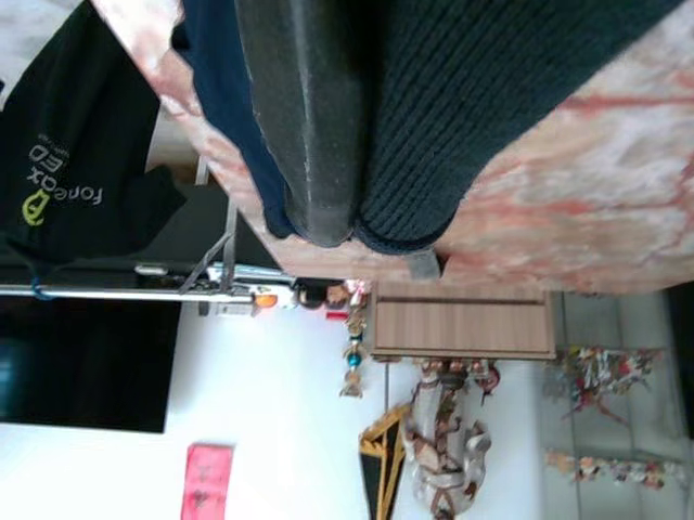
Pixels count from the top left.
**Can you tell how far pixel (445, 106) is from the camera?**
7.8 centimetres

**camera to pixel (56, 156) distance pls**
88.2 centimetres

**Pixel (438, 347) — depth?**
130.2 centimetres

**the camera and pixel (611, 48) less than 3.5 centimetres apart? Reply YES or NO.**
NO

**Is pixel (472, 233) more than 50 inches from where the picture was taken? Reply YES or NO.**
NO

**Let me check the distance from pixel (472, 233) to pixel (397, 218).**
55.6 centimetres

